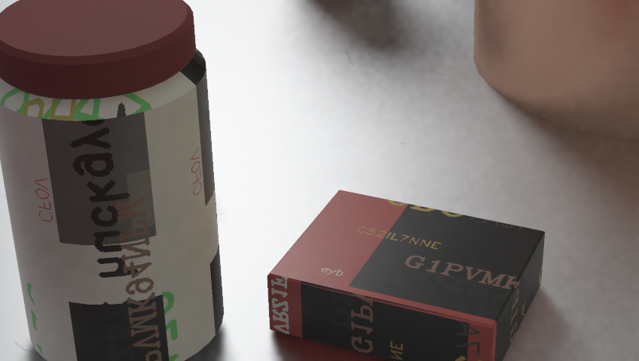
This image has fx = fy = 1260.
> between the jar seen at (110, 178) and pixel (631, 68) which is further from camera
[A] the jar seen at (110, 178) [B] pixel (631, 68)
B
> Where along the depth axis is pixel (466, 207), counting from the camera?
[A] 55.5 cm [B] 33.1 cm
A
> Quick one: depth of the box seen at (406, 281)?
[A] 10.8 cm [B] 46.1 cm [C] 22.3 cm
B
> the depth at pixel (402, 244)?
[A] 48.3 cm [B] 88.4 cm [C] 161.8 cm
A
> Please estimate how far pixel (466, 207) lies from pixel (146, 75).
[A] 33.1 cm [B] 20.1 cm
B
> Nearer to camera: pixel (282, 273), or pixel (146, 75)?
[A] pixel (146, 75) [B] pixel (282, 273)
A
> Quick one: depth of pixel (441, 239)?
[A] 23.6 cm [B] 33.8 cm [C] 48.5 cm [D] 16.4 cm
C
